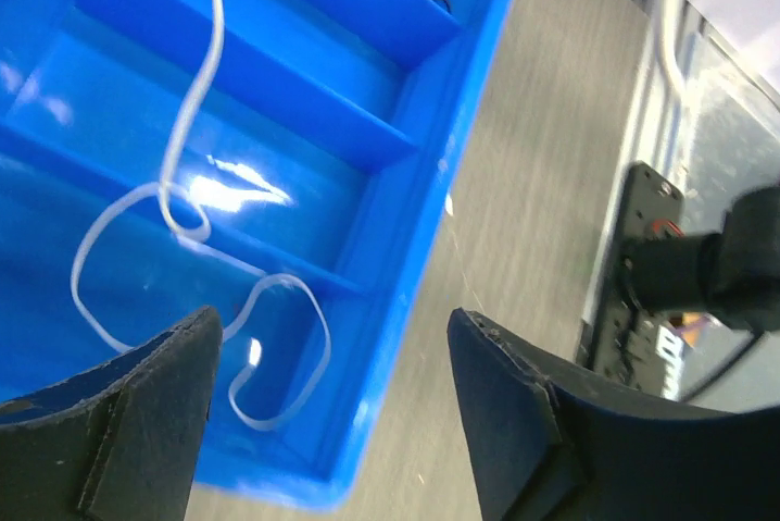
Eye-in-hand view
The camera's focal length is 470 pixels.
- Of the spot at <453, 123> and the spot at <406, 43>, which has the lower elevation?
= spot at <406, 43>
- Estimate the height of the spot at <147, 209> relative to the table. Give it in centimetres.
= 1.6
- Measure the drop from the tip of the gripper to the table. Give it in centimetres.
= 12.2
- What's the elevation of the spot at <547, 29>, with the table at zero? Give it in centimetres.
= 0.0
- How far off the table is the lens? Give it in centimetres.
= 26.0
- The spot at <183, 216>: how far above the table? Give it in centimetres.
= 2.7
